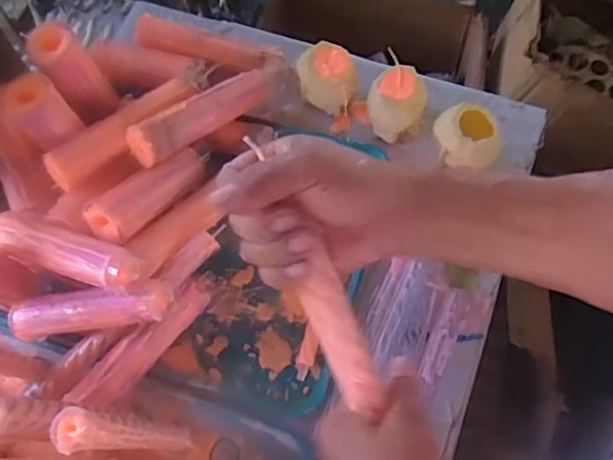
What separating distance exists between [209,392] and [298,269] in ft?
1.195

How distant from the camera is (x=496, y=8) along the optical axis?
1723 millimetres

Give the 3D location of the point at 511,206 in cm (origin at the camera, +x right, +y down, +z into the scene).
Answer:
(13.0, -1.5, 37.5)

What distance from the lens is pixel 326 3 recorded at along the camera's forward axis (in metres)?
1.201

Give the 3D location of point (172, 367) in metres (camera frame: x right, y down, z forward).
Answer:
(-0.157, 0.162, 0.701)

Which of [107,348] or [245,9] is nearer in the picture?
[107,348]

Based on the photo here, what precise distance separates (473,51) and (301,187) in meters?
0.991

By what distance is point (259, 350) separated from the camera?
71.0 centimetres

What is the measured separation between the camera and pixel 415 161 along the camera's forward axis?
779mm

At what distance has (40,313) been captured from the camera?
2.173ft

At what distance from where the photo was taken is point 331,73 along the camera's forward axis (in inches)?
29.15

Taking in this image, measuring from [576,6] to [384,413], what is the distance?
1.078m

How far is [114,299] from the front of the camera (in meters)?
0.620

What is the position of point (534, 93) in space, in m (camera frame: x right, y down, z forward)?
(0.392, -0.234, 1.020)

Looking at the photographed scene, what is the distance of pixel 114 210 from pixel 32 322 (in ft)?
0.502

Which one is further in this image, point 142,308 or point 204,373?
point 204,373

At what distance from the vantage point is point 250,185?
34.2cm

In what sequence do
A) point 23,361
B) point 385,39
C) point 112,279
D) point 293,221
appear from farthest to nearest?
point 385,39 → point 23,361 → point 112,279 → point 293,221

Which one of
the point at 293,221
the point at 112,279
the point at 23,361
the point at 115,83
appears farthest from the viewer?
the point at 115,83

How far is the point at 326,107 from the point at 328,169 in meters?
0.452

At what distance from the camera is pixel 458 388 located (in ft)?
2.183

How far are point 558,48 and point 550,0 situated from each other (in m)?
0.094

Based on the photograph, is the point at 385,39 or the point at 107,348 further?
the point at 385,39
